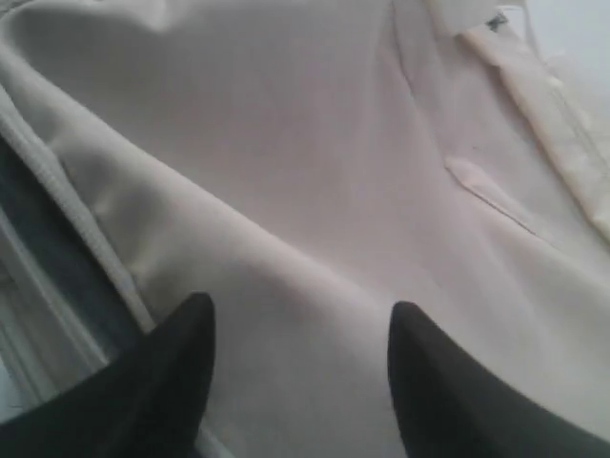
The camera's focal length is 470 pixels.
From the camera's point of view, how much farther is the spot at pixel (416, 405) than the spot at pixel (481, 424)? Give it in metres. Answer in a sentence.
With the spot at pixel (481, 424) set to zero depth, the spot at pixel (416, 405) sits at 0.028 m.
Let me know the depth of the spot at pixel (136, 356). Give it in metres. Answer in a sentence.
The spot at pixel (136, 356) has a depth from the camera of 0.085 m.
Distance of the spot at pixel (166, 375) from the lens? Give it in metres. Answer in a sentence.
The estimated depth of the spot at pixel (166, 375) from the camera is 0.081 m.
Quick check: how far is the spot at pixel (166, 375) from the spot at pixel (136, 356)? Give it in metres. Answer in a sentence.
As the crow flies, the spot at pixel (166, 375) to the spot at pixel (136, 356) is 0.008 m.
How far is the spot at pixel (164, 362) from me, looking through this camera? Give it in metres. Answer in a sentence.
From the viewpoint of this photo, the spot at pixel (164, 362) is 0.084 m away.
